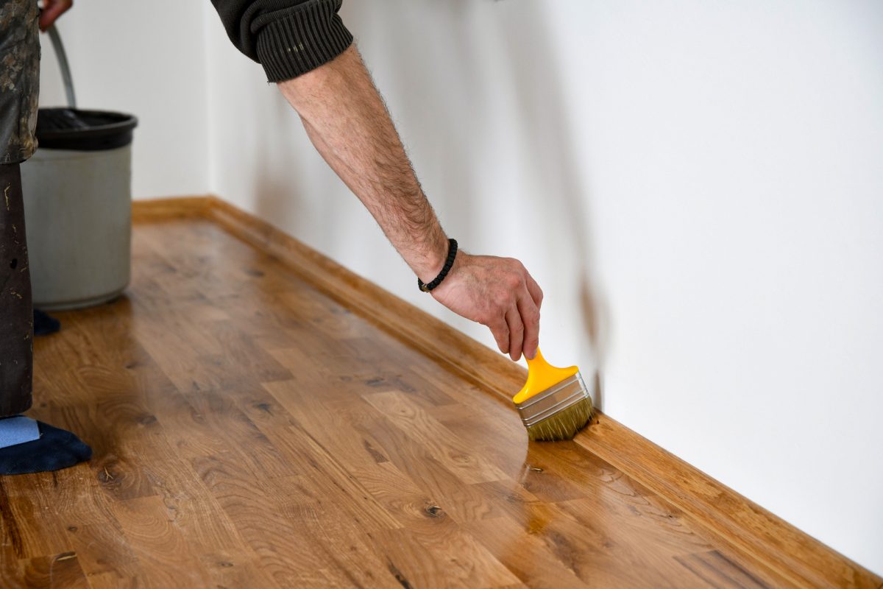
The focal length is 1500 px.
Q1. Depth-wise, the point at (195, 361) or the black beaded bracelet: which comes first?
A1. black beaded bracelet

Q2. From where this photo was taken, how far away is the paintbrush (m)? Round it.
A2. 1.7

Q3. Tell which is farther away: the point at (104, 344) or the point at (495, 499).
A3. point at (104, 344)

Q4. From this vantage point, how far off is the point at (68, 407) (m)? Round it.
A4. 1.8

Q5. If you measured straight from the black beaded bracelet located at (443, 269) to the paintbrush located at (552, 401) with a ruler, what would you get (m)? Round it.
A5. 0.2

